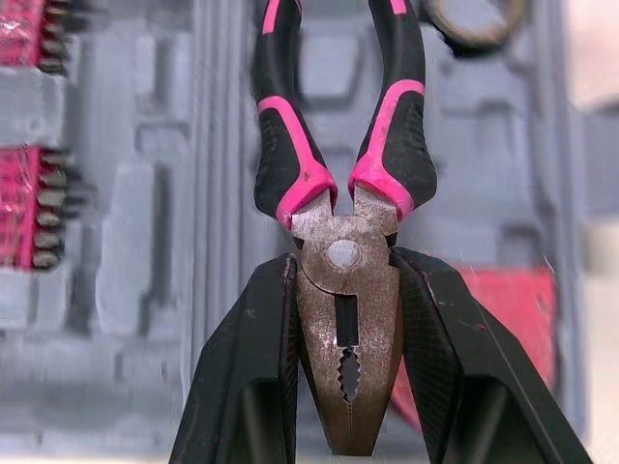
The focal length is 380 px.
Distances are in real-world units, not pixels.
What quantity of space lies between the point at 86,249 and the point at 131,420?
67 mm

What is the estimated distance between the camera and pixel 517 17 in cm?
14.7

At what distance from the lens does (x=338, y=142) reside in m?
0.151

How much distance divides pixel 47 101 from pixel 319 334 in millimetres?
148

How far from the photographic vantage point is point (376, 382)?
0.083 m

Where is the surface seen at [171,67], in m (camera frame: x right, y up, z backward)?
(-0.058, 0.068, -0.155)

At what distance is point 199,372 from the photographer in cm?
6.2

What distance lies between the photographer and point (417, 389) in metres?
0.078

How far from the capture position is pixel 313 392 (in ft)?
0.279

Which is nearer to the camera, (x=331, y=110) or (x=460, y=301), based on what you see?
(x=460, y=301)

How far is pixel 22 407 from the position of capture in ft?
0.461

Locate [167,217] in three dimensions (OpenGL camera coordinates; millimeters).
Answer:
(-55, 5, -144)

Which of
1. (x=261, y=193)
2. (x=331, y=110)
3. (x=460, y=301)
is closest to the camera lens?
(x=460, y=301)

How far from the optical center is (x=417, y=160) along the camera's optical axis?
0.099m

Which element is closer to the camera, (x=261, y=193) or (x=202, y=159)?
(x=261, y=193)

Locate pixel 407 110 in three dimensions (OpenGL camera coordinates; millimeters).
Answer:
(26, 33, -103)

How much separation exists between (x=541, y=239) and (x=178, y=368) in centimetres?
14.1

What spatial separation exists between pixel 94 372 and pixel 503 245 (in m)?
0.166

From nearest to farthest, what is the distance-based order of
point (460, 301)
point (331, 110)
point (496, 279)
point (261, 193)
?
1. point (460, 301)
2. point (261, 193)
3. point (496, 279)
4. point (331, 110)

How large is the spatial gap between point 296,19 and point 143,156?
0.264ft

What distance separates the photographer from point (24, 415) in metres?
0.138

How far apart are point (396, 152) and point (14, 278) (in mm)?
148
